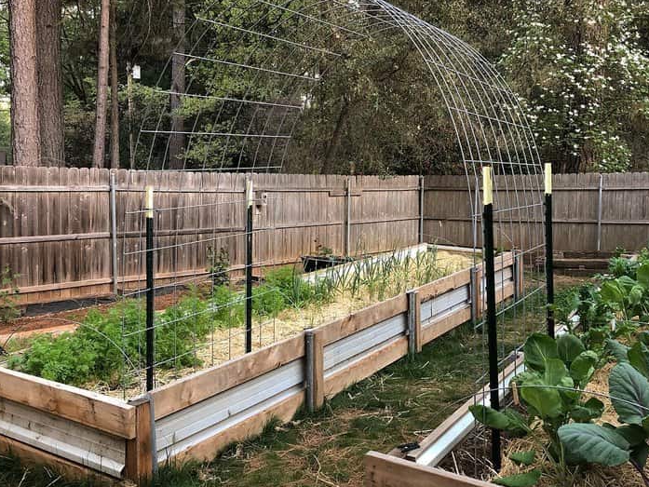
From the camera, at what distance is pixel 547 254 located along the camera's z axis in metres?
3.54

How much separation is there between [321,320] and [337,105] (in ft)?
24.9

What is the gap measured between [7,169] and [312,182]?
15.3 feet

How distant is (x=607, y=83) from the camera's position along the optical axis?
9.48 metres

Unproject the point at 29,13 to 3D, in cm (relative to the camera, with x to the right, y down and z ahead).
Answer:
(-398, -311, 769)

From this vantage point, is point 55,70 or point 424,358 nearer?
point 424,358

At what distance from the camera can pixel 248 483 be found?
2881 millimetres

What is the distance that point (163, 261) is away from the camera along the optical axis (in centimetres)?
790

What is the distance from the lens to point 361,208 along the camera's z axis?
1069 cm

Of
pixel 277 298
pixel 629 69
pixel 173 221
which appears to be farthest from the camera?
pixel 629 69

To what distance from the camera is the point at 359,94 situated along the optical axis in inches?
392

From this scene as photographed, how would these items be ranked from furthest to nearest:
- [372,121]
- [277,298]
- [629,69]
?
[372,121] > [629,69] > [277,298]

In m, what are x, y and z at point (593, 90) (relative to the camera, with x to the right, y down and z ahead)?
(4.59, -2.60, 9.33)

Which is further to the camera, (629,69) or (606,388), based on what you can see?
(629,69)

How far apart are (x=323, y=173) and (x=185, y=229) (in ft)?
14.3

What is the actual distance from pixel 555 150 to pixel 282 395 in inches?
368

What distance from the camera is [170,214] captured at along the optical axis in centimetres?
784

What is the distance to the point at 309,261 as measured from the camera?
7.18m

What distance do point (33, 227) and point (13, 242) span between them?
27 centimetres

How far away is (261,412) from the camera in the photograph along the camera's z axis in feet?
10.9

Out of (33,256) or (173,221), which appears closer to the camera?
(33,256)

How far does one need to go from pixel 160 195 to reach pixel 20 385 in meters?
5.00

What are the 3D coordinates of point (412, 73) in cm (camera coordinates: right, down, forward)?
(163, -314, 1022)
